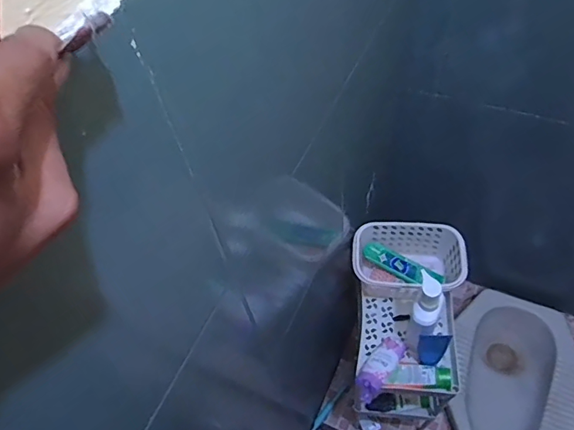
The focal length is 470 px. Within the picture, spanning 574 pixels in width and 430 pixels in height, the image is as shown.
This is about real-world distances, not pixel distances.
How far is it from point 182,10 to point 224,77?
0.524ft

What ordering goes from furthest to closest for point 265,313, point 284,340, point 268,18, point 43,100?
point 284,340, point 265,313, point 268,18, point 43,100

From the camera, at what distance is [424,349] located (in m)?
0.89

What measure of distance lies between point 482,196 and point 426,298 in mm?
853

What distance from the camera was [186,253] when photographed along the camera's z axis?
105.3 cm

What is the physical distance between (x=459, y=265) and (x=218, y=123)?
0.62m

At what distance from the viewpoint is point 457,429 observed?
4.329ft

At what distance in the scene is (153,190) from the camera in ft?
3.41

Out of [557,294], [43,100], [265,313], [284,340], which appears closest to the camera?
[43,100]

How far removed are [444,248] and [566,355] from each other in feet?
2.37

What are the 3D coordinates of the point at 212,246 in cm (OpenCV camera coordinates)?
(-17.1, 7.2, 108.0)

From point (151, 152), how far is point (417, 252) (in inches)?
25.41

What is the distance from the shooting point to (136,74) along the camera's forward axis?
99.9 cm

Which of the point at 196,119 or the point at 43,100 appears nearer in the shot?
the point at 43,100

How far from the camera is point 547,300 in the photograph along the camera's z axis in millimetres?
1653

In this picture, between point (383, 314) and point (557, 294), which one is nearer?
point (383, 314)

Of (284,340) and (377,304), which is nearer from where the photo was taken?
(377,304)

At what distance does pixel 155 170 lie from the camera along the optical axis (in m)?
1.04

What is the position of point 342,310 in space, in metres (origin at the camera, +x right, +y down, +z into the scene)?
(0.172, 0.293, 1.436)

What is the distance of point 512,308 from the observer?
4.932 feet

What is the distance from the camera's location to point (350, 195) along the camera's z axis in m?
1.37

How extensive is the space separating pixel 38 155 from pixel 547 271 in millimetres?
1751

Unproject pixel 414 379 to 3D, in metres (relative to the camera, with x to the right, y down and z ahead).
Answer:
(0.259, 0.334, 0.940)
